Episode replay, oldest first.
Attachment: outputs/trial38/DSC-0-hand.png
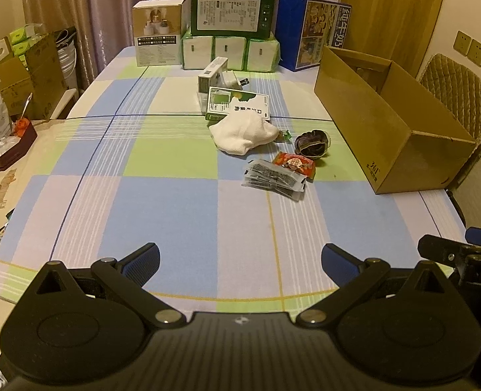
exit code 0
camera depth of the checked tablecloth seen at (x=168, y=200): 32.9 cm.
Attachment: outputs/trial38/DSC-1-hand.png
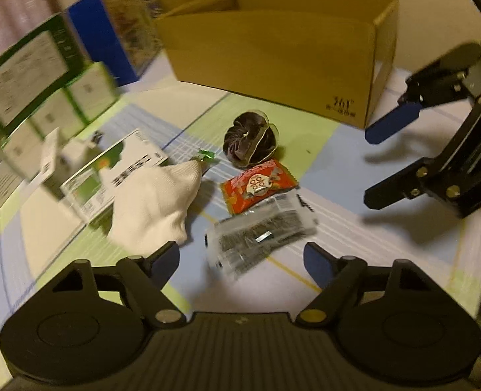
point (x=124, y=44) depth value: 39.2 cm.
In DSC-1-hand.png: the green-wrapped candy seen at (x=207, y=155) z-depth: 27.6 cm.
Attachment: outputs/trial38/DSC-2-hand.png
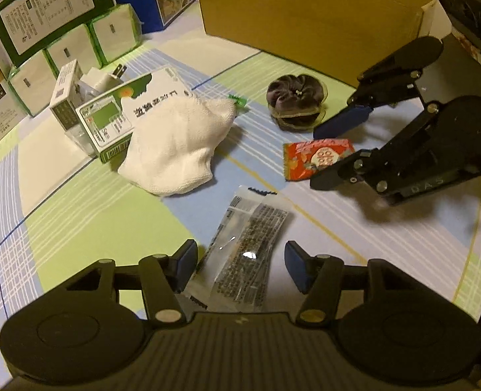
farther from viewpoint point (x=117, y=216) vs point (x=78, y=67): Point (x=78, y=67).
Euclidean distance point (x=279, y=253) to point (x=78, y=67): 33.4 cm.
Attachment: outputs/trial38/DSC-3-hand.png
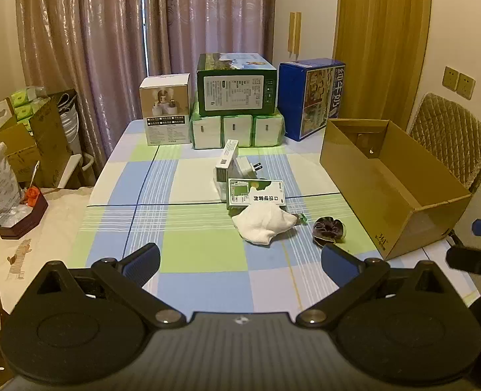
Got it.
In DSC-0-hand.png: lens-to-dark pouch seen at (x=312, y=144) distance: 37.4 cm.
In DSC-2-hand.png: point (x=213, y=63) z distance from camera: 31.4 cm.
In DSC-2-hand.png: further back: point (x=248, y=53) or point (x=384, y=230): Point (x=248, y=53).
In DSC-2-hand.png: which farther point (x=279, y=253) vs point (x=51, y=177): Point (x=51, y=177).
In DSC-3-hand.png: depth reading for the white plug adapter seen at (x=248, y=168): 51.6 cm.
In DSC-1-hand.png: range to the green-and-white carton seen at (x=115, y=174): 23.8 cm.
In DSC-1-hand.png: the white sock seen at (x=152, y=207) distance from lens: 20.6 cm.
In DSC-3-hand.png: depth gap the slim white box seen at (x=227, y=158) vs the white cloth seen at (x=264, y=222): 9.0 cm.
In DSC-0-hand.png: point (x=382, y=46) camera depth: 74.3 cm.
